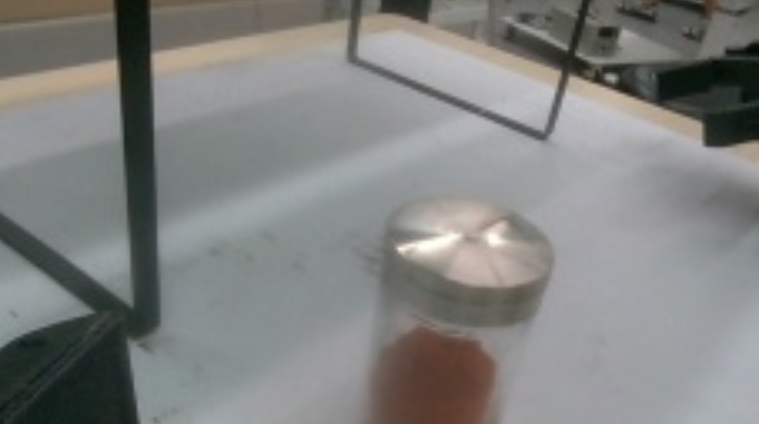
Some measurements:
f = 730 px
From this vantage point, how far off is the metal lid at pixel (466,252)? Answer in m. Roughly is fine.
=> about 0.20 m
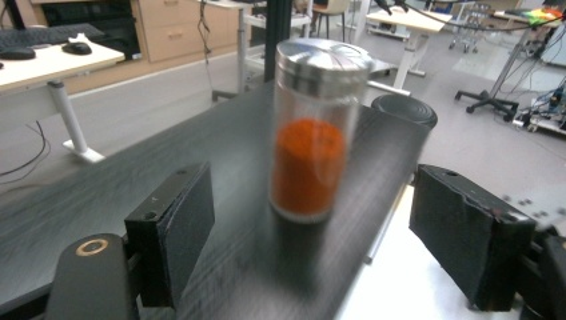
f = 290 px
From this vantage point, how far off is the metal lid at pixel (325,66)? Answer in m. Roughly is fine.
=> about 0.13 m
